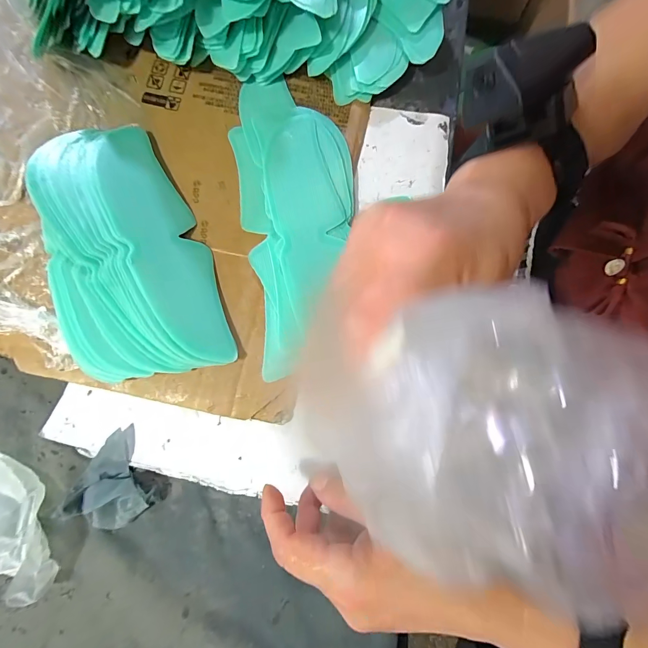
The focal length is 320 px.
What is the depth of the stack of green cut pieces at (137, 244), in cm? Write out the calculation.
Edge pixels: (94, 130), (153, 375)
Actual size ~ 21.5 cm
Size in the image = sqrt((153 - 94)**2 + (375 - 130)**2) = 252 px
Distance from the camera = focal length * actual size / size in the image = 320 * 21.5 / 252 = 27.3 cm
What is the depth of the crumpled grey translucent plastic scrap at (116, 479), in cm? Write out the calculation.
Edge pixels: (133, 424), (58, 515)
Actual size ~ 9.4 cm
Size in the image = sqrt((133 - 58)**2 + (515 - 424)**2) = 118 px
Distance from the camera = focal length * actual size / size in the image = 320 * 9.4 / 118 = 25.5 cm
